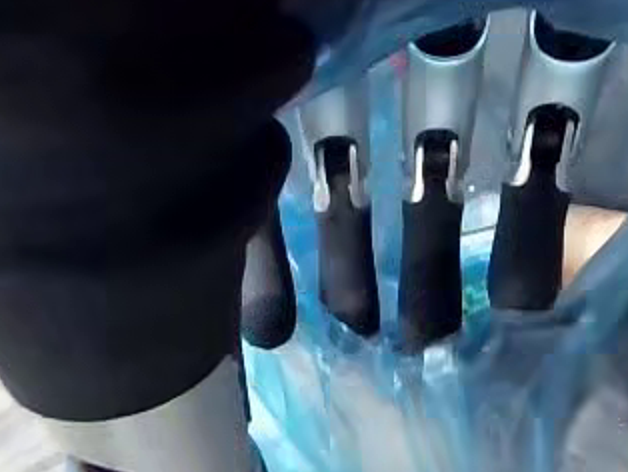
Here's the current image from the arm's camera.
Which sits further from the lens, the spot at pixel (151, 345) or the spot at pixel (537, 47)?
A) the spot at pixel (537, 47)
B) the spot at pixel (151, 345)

A

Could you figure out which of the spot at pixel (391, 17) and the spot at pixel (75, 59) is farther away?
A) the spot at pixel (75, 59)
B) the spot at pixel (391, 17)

B

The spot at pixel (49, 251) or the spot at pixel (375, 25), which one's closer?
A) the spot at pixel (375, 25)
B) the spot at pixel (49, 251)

B

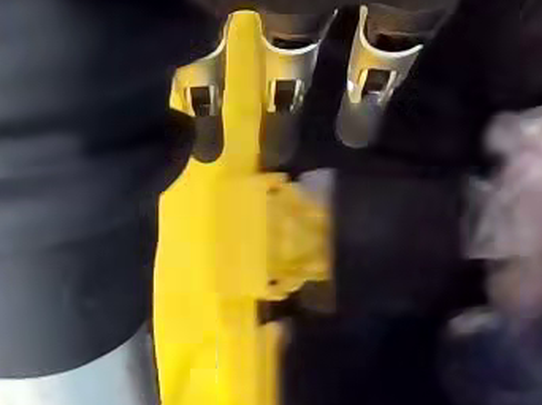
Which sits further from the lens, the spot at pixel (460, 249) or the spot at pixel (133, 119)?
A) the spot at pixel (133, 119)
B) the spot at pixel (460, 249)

B

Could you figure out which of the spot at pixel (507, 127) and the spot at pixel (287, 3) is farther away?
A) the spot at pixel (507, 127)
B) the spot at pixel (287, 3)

A

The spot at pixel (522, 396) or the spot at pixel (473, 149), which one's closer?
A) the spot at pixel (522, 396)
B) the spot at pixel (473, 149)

A

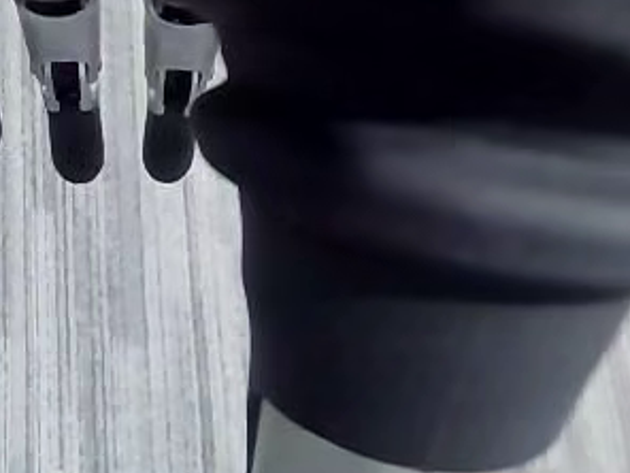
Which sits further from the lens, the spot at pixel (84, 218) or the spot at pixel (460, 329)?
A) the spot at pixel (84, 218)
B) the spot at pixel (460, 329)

A

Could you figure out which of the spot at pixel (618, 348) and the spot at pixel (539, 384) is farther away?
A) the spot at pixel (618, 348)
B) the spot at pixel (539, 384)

A

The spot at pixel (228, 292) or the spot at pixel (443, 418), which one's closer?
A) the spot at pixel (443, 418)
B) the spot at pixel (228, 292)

A

